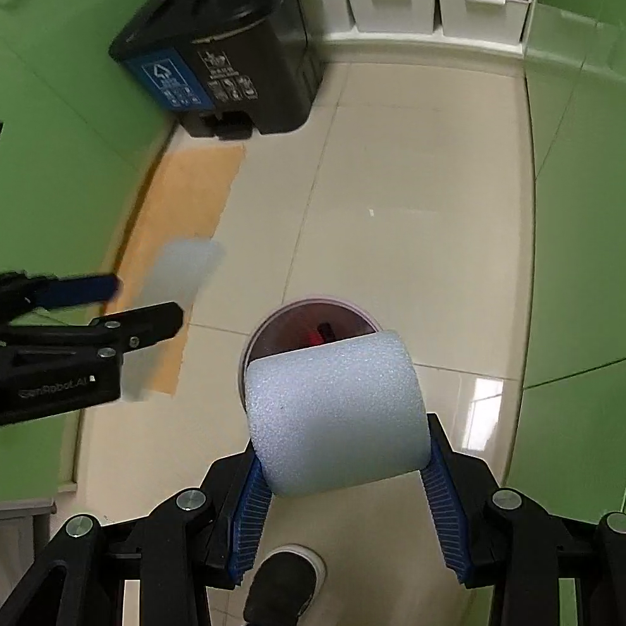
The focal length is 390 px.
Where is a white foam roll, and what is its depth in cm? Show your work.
Position in the image: (337, 414)
Opposite edges: (250, 433), (422, 396)
Span in the image = √((422 − 250)² + (433 − 396)²) = 176 px
Physical span ≈ 4.6 cm
Distance = focal length × physical span / span in the image = 390 × 4.6 / 176 = 10.2 cm
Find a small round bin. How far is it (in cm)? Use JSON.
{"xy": [288, 328], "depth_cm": 56.8}
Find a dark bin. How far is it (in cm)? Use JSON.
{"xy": [220, 51], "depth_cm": 57.5}
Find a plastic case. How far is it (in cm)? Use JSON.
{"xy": [488, 17], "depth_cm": 64.0}
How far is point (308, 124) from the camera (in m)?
0.838
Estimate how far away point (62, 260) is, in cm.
66.3
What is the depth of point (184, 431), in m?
0.727
